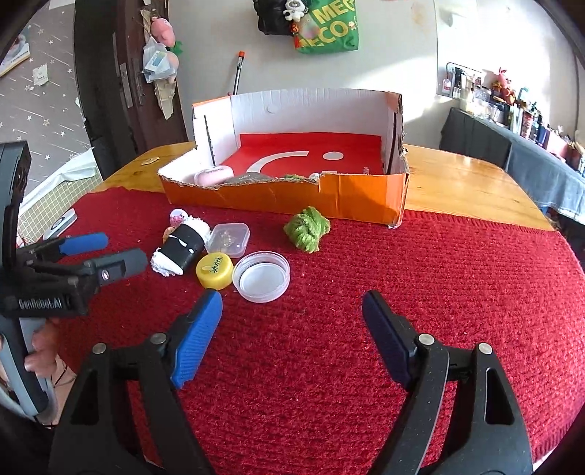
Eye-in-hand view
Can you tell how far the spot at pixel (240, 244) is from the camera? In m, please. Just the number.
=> 0.18
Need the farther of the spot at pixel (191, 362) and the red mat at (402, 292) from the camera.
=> red mat at (402, 292)
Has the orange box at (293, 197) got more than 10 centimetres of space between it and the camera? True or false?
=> true
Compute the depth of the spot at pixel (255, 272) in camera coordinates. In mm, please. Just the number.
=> 160
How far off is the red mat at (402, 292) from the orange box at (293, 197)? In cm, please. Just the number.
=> 12
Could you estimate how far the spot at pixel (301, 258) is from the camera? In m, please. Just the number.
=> 0.18
